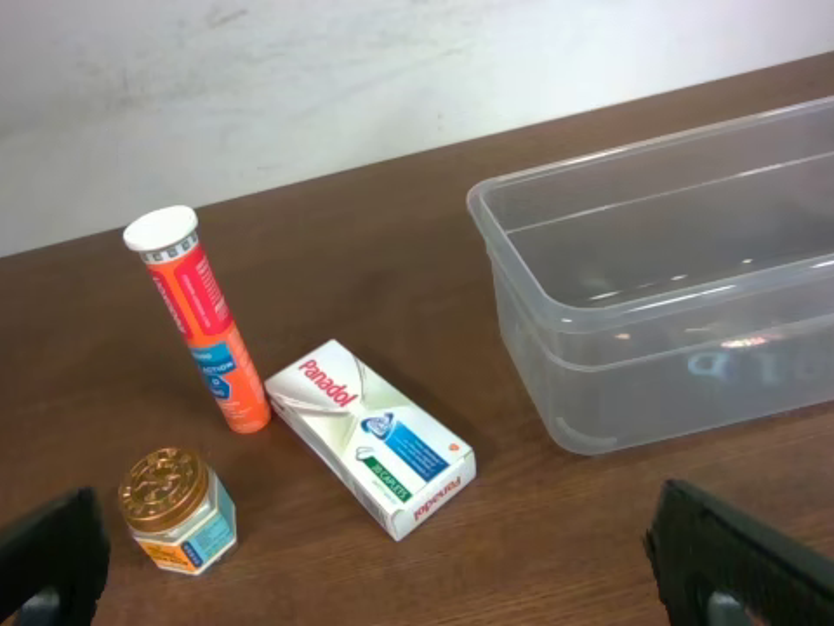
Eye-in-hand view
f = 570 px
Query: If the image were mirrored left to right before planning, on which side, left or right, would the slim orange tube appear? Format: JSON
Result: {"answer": "right"}
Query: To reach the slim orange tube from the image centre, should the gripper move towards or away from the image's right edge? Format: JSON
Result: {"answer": "away from"}
